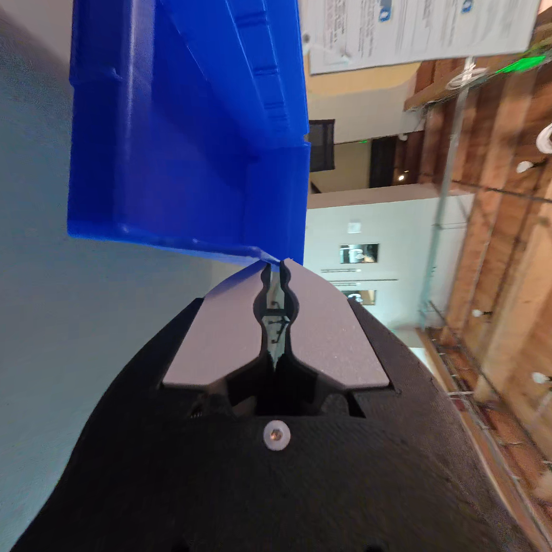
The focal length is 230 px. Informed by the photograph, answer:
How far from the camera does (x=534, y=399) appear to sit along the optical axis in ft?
9.860

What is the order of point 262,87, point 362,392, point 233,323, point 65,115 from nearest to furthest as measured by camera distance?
point 362,392 < point 233,323 < point 65,115 < point 262,87

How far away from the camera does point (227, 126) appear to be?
28.6 centimetres

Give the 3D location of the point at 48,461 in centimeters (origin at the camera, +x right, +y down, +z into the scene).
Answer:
(-15.1, 12.3, 15.3)

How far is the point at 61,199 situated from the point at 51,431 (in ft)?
0.522

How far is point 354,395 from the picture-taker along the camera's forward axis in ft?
0.204

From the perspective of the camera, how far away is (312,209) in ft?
15.478

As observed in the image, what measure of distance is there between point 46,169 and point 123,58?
0.373 ft

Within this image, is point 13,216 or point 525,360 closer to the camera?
point 13,216

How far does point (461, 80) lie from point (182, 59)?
4.526 metres

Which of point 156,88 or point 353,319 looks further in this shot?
point 156,88

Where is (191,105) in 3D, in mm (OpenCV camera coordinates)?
(-79, -160, 217)

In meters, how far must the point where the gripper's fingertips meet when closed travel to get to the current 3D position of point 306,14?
0.498

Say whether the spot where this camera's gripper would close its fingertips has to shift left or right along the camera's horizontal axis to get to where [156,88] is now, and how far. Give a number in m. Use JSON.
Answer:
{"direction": "left", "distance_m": 0.089}

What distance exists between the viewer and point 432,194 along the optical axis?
4.362 m

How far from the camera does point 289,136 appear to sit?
0.330 meters

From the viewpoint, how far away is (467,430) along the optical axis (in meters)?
3.501

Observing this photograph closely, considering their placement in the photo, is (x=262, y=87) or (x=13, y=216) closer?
(x=13, y=216)

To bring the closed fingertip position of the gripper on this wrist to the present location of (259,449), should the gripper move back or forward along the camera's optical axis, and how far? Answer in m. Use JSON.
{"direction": "back", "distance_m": 0.096}

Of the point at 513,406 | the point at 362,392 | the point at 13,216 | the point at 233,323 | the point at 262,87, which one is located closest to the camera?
the point at 362,392

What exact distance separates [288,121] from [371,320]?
30.7 cm

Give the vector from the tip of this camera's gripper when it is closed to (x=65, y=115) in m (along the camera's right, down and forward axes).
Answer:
(-0.152, -0.109, 0.025)

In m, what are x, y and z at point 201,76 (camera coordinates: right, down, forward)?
(-0.073, -0.195, 0.226)

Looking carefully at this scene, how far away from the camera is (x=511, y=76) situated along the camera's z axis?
283.9 cm

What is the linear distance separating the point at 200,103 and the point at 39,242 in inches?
7.33

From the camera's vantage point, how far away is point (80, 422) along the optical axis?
17.3 cm

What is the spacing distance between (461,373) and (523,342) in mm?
1446
